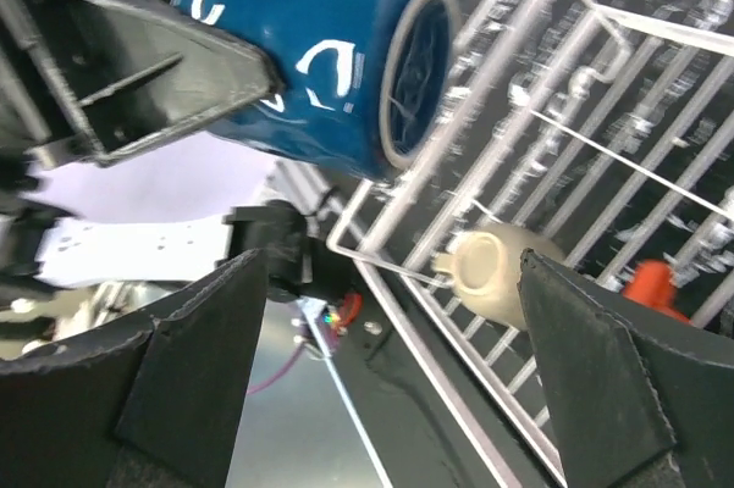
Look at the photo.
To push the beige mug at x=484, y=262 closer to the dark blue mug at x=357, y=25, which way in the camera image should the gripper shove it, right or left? Left
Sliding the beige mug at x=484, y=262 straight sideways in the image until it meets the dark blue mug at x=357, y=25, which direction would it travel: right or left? Left
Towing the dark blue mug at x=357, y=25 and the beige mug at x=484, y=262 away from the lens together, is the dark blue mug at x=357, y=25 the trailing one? Yes
